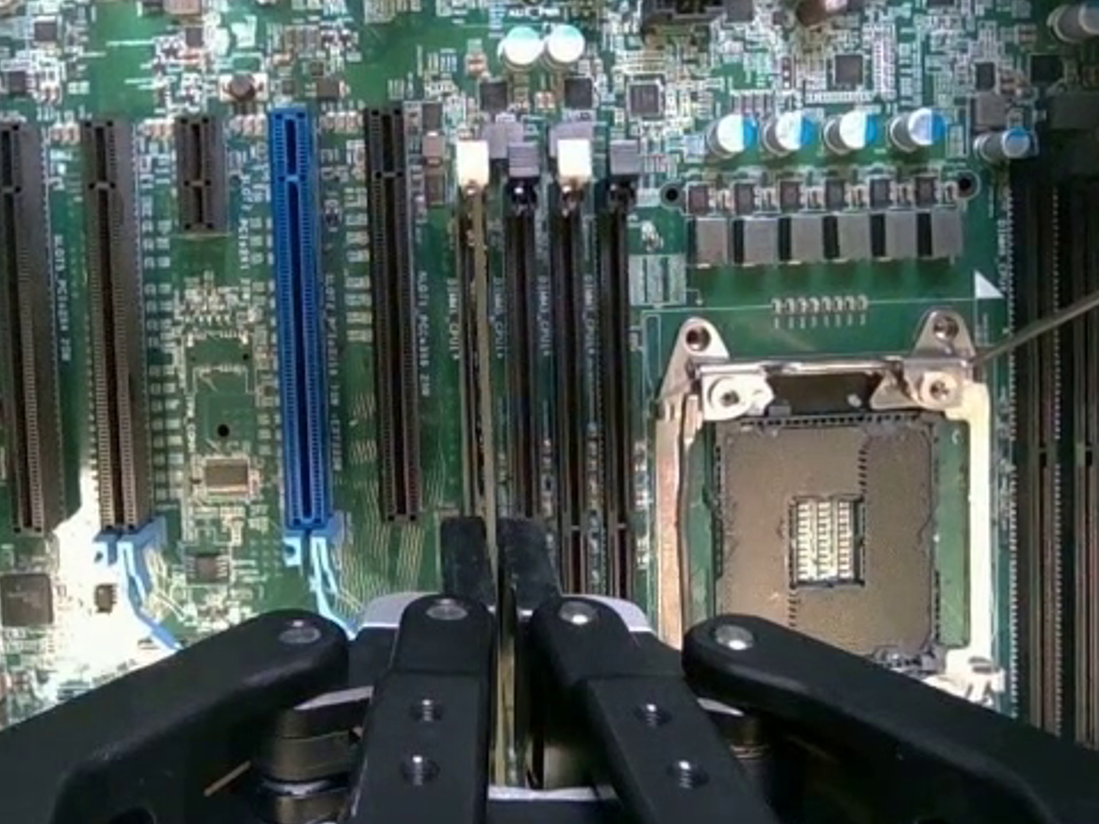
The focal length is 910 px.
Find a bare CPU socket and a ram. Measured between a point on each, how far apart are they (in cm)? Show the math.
Bare CPU socket: at (831, 524), depth ≈ 20.5 cm
Ram: at (482, 398), depth ≈ 20.2 cm
Difference across the image ≈ 8.5 cm
Depth difference = 20.5 - 20.2 = 0.3 cm
Distance = sqrt(difference across the image^2 + depth difference^2) = sqrt(8.5^2 + 0.3^2) = 8.5 cm
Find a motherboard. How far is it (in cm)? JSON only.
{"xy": [219, 418], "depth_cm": 20.6}
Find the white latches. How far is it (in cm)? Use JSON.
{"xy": [471, 161], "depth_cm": 18.5}
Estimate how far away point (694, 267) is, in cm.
20.3
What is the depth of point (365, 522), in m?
0.206
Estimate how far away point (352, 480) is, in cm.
20.6
